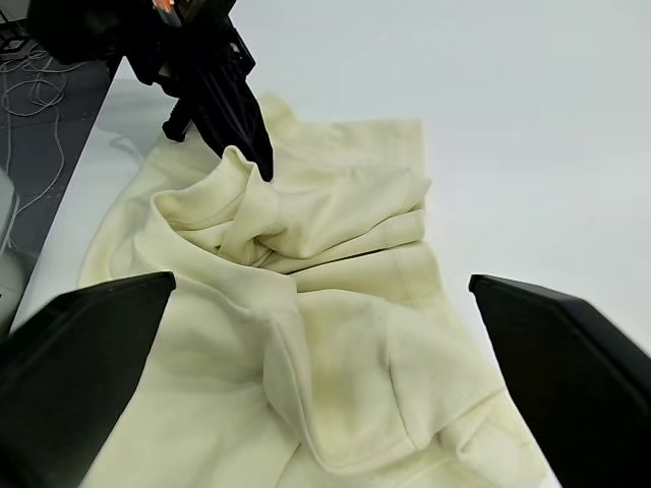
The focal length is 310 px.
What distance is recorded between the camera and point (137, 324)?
0.083 m

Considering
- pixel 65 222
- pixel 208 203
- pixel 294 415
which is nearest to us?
pixel 294 415

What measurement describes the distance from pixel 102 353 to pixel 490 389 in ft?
0.459

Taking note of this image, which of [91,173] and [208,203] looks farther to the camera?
[91,173]

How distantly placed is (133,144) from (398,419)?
0.916 feet

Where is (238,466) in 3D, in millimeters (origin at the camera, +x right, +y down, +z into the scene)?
(-36, 86, 130)

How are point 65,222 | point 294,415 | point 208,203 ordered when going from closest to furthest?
point 294,415
point 208,203
point 65,222

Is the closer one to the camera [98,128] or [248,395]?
[248,395]

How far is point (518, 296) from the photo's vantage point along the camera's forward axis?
7.7 centimetres

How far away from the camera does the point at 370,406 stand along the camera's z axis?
0.435 ft

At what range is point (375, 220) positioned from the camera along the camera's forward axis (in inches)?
7.20

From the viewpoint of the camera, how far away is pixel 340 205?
7.43 inches

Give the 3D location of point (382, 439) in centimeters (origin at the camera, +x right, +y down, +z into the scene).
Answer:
(2.4, 7.3, 12.7)

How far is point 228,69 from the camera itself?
18.6cm

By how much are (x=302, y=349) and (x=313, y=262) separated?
0.209ft

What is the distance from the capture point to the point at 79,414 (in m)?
0.062

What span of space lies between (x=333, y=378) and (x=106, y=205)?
207mm

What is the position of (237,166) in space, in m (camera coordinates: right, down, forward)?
(-0.046, -0.051, 0.164)

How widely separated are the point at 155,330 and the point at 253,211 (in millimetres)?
81

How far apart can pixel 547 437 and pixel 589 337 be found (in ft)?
0.086

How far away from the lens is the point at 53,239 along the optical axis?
0.711ft

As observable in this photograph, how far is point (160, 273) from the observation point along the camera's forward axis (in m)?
0.095

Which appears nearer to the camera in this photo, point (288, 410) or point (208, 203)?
point (288, 410)
